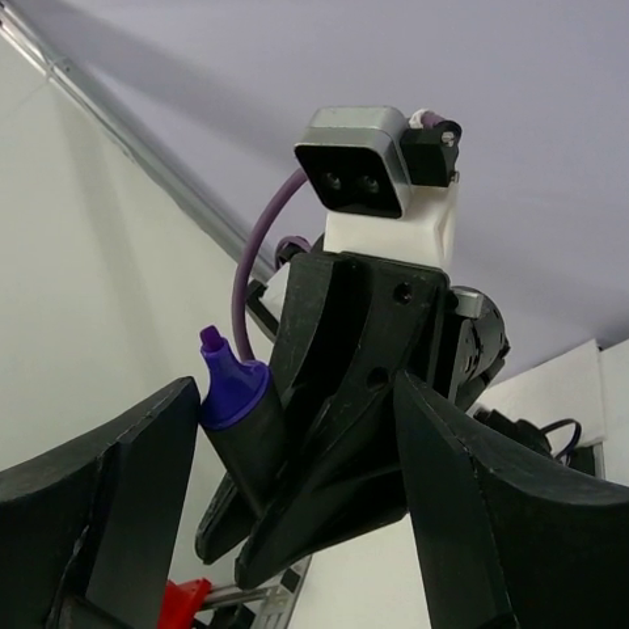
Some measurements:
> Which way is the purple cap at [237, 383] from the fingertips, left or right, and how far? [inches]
0.7 inches to the left.
